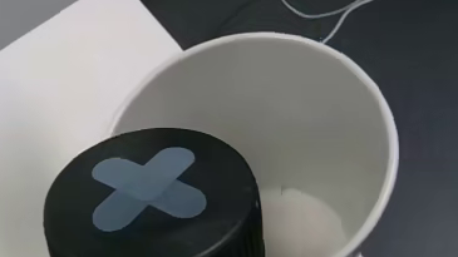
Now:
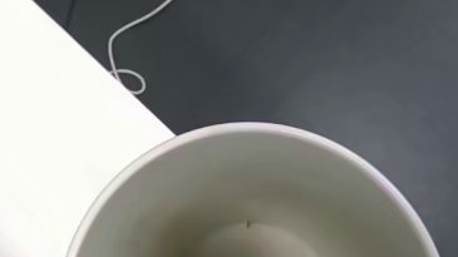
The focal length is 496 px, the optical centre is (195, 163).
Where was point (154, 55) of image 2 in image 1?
hidden
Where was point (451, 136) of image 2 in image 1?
out of view
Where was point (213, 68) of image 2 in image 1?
hidden
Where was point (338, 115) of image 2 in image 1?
[423, 190]
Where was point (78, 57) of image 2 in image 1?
[175, 54]
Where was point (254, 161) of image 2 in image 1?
[277, 80]
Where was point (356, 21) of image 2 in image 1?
[453, 106]
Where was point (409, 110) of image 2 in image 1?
out of view
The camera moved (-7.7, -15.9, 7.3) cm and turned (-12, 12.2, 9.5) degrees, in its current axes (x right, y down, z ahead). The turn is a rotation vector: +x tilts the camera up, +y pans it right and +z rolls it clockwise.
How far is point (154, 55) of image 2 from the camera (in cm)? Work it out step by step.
Same point in image 1: hidden, so can't triangulate
Depth ≈ 141.0 cm
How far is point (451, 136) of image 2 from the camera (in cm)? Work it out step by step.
Same point in image 1: out of view, so can't triangulate
Depth ≈ 123.1 cm
